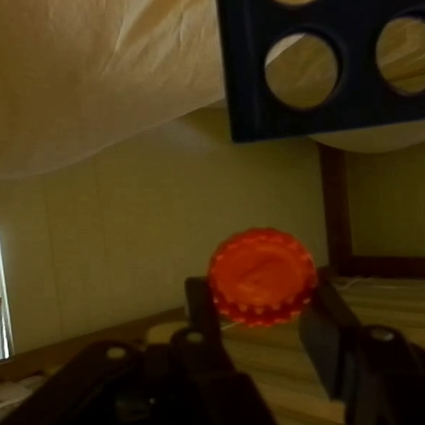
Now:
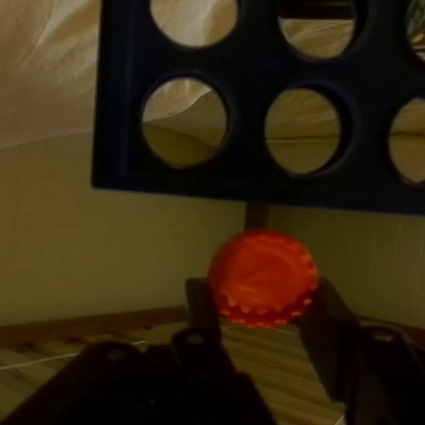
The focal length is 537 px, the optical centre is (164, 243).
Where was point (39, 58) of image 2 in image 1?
[118, 61]
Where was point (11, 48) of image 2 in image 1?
[93, 59]
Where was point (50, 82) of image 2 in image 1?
[131, 82]
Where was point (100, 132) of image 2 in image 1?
[233, 95]
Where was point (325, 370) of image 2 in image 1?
on the gripper
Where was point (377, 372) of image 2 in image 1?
on the gripper
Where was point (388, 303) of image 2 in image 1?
out of view
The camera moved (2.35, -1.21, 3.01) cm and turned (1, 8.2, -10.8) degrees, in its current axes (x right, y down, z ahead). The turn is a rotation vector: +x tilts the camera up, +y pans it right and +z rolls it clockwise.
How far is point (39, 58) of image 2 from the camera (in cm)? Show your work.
Same point in image 1: (118, 61)
Lens distortion: small
Without the rotation = (118, 61) rotated by (-1, -8.2, 10.8) degrees = (75, 55)
Shift in x = 75 - 39 = 36 px
Pixels from centre = 75 - 164 = -89 px
Depth = (focal length · move right - pixels from centre · move ahead) / shift = (537 · 2.35 - (-89) · 3.01) / 36 = (1261.95 - (-267.89)) / 36 = 1529.84 / 36 = 42.5 cm
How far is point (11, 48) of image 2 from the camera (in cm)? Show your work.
Same point in image 1: (93, 59)
Lens distortion: small
Without the rotation = (93, 59) rotated by (-1, -8.2, 10.8) degrees = (50, 47)
Shift in x = 50 - 11 = 39 px
Pixels from centre = 50 - 164 = -114 px
Depth = (focal length · move right - pixels from centre · move ahead) / shift = (537 · 2.35 - (-114) · 3.01) / 39 = (1261.95 - (-343.14)) / 39 = 1605.09 / 39 = 41.2 cm
